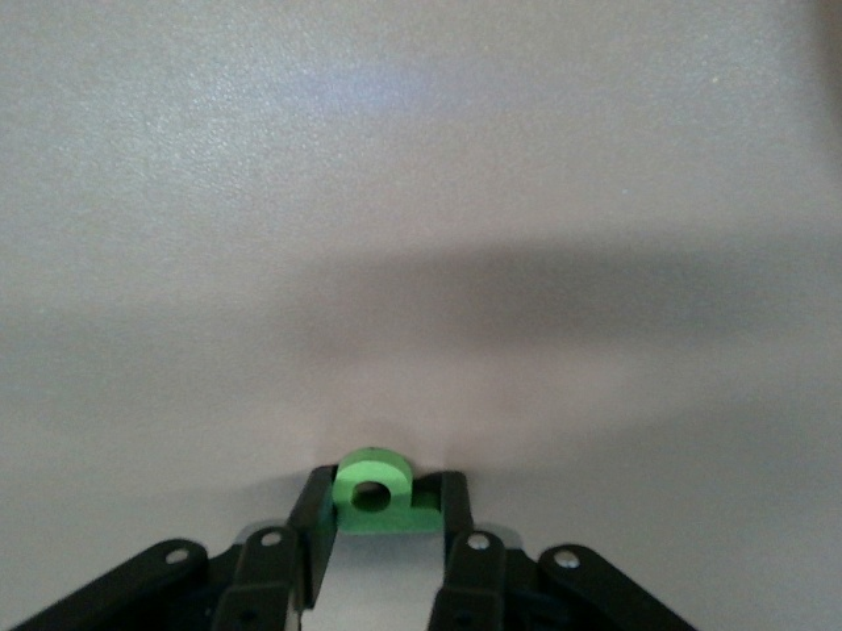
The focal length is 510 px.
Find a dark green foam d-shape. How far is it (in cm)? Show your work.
Location: (375, 500)
Opposite edges: (387, 450), (387, 531)
Size in the image = 531 - 450 = 81 px
Actual size: about 2.4 cm
Depth = focal length * actual size / size in the image = 510 * 2.4 / 81 = 15.1 cm
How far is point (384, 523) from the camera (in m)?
0.149
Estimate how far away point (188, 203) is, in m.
0.140
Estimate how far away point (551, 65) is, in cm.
12.9
